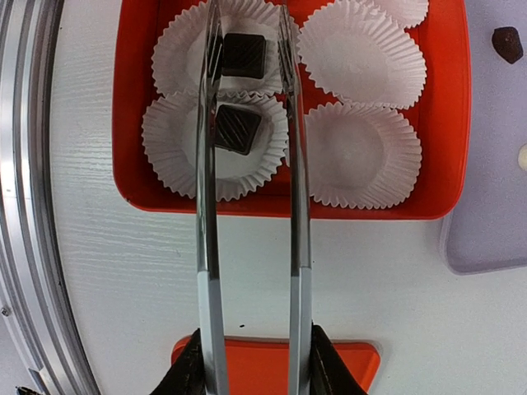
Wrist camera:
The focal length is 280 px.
### If the paper cup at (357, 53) and the dark chunk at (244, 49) were packed in a box in reverse order from how the photo shows them, which side would the dark chunk be on, right or left?
right

### Tallying items from right to left across the image, does the dark chunk get tallied before the paper cup?
no

